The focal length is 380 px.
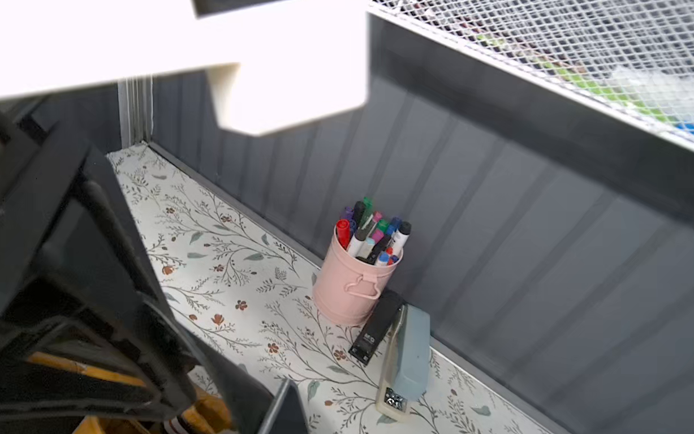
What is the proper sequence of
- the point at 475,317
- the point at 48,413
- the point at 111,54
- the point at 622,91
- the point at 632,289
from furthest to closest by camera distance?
1. the point at 475,317
2. the point at 632,289
3. the point at 622,91
4. the point at 48,413
5. the point at 111,54

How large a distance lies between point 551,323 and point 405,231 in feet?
0.688

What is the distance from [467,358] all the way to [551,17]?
0.426 m

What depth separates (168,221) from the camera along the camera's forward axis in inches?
22.84

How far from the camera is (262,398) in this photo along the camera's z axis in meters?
0.120

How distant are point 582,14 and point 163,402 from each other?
1.167 feet

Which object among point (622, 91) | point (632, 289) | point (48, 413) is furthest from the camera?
point (632, 289)

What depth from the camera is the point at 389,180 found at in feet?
1.796

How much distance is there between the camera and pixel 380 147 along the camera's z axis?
537 millimetres

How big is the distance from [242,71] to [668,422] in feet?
2.057

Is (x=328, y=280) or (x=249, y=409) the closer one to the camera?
(x=249, y=409)

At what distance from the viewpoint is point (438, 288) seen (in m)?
0.570

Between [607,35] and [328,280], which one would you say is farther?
[328,280]

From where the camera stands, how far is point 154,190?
626mm

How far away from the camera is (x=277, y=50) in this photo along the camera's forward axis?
65 millimetres

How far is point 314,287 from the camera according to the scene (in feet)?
1.840

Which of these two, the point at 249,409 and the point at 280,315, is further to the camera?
the point at 280,315

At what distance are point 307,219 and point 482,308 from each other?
11.33 inches

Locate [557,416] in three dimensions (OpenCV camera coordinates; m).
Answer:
(0.281, 0.255, 0.556)

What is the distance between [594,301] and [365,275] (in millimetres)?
257

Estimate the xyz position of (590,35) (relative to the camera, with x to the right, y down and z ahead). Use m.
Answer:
(0.167, -0.117, 0.318)

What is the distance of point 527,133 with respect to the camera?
45.7 cm

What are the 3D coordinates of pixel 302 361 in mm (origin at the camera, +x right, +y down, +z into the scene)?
(-58, 174, 474)
